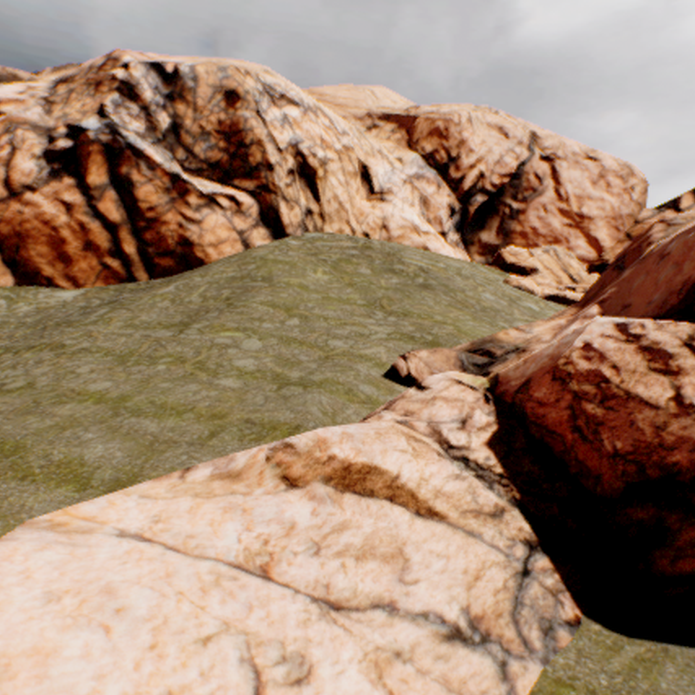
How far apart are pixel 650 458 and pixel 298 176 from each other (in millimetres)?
32506

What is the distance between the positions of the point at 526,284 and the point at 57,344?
88.2 feet

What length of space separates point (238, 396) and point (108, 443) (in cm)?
354

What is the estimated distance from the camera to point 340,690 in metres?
5.85

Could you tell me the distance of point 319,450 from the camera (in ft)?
30.4

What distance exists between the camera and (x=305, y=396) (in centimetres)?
1361

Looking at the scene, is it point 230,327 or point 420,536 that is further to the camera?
point 230,327

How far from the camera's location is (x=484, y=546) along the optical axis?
855 centimetres

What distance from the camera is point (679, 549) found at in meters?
8.24

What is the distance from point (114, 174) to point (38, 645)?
30.4 metres

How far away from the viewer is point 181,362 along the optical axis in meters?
16.7

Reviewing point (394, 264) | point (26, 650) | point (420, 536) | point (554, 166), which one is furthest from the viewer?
point (554, 166)

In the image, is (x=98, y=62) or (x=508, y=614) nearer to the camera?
(x=508, y=614)

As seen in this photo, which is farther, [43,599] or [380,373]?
[380,373]

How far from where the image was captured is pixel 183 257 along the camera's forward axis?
32.0 meters

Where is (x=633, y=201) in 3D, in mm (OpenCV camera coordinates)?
(30583, -15330, 57400)

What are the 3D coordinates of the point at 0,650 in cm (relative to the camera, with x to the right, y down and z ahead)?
(-349, 305, 496)

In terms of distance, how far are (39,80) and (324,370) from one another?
158 ft

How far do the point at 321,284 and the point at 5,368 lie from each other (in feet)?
45.5

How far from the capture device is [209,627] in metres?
6.03

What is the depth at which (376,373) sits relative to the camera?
53.0 feet

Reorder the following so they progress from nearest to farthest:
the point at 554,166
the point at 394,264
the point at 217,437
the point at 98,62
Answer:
1. the point at 217,437
2. the point at 394,264
3. the point at 98,62
4. the point at 554,166

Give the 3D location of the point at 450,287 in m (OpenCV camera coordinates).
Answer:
(5.50, -3.10, 28.33)
